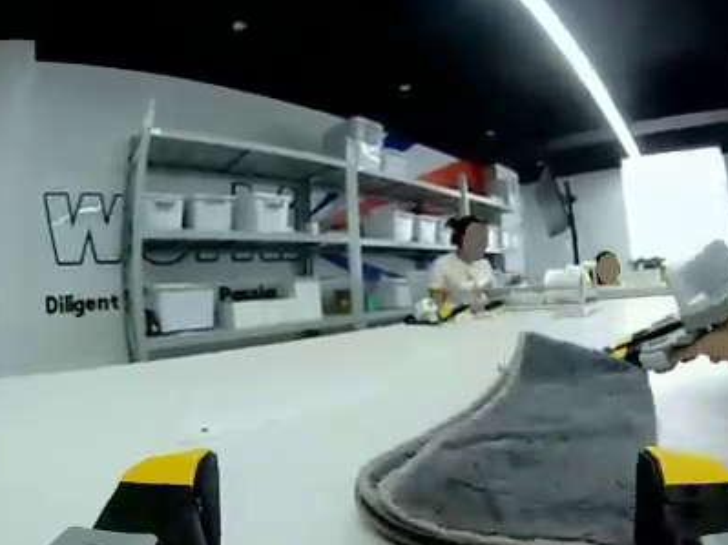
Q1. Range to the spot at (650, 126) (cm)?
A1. 401.8 centimetres

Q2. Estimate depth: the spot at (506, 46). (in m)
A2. 2.662 metres

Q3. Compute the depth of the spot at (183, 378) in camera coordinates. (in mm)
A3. 639 millimetres

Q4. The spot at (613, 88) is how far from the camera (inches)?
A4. 128.9 inches

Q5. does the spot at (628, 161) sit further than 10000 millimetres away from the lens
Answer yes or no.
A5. no

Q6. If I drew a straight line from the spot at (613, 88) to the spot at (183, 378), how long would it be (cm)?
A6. 460.9 centimetres

